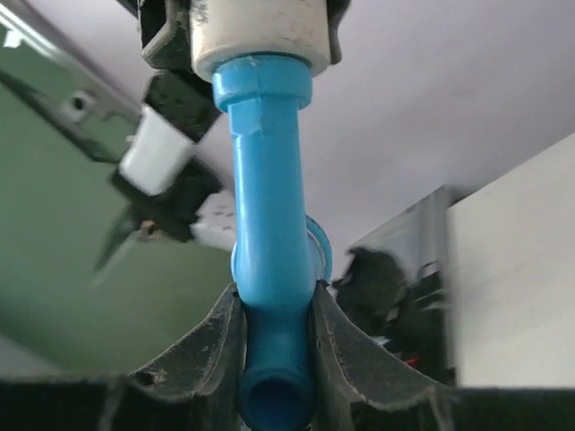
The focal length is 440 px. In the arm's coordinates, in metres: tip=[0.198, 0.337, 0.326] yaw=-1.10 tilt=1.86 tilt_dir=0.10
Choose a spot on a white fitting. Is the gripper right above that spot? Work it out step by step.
White fitting: pixel (240, 27)
Where the gripper would land: below the picture
Error right in the picture ≈ 0.056 m
Error up in the picture ≈ -0.002 m
Picture right, in the arm's axes = (cos(yaw), sin(yaw)) = (cos(-1.10), sin(-1.10)) = (0.454, -0.891)
Picture up, in the arm's axes = (-sin(yaw), cos(yaw)) = (0.891, 0.454)
Move = error right * picture right + error up * picture up = 0.056 * (0.454, -0.891) + (-0.002) * (0.891, 0.454) = (0.024, -0.051) m
Target = tip + move = (0.198, 0.337) + (0.024, -0.051) = (0.222, 0.286) m
Length of the move = sqrt(0.024^2 + (-0.051)^2) = 0.056 m
Lined up (within 0.02 m)? 0.056 >= 0.02, so no
